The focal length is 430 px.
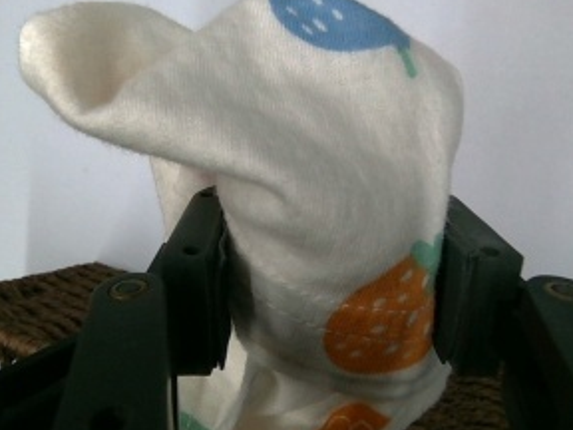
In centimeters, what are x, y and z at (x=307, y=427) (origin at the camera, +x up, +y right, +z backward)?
(-4.5, 0.4, -9.1)

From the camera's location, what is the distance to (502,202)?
0.236 metres

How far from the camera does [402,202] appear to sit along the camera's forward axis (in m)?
0.081

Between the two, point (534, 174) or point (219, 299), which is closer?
point (219, 299)

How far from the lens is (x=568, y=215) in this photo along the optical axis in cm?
22.8

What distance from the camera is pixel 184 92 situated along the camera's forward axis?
0.250ft

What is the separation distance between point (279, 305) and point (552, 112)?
213mm

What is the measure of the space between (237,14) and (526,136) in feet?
0.669

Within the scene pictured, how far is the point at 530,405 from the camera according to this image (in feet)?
0.223

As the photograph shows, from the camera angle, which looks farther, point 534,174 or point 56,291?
point 56,291

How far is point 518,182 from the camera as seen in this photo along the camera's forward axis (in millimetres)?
233

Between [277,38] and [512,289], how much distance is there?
6.3 centimetres

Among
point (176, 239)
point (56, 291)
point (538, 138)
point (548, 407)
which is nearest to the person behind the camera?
point (548, 407)

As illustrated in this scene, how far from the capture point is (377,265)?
0.266 feet

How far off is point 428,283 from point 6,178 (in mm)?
343

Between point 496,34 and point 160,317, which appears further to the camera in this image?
point 496,34

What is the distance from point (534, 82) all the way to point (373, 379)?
209 mm

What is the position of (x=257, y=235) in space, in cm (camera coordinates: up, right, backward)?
(-0.4, -0.5, -8.2)

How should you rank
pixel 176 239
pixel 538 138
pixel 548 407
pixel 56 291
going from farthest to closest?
pixel 56 291 → pixel 538 138 → pixel 176 239 → pixel 548 407

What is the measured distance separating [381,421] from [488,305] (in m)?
0.034

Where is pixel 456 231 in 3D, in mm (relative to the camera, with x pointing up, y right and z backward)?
(-3, 34, -86)

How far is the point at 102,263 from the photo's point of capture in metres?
0.309

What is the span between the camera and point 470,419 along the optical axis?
0.182 m
